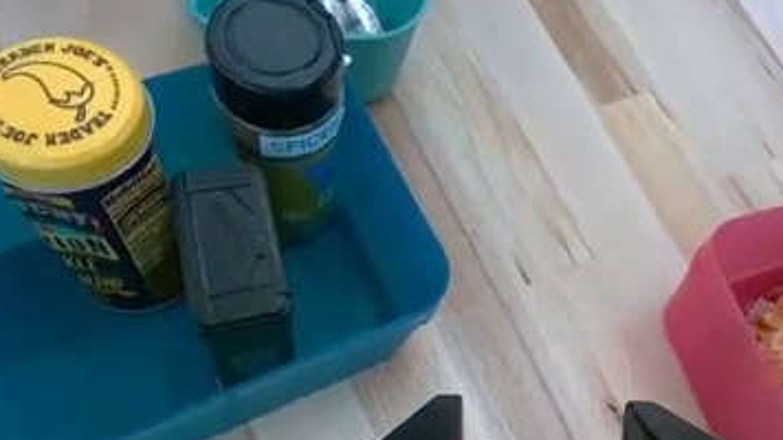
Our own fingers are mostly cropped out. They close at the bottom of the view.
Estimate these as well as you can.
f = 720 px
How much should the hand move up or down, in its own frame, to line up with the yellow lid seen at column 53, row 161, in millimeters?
24 millimetres up
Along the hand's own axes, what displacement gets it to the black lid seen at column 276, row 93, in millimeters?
76 millimetres left; 39 millimetres up; 141 millimetres forward
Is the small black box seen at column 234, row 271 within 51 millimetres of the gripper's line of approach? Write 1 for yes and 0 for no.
0
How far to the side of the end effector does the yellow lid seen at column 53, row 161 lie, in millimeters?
129 millimetres left
